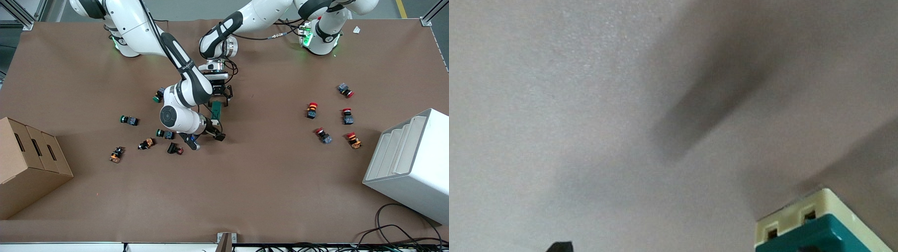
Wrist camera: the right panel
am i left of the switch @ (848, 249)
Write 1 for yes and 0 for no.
1

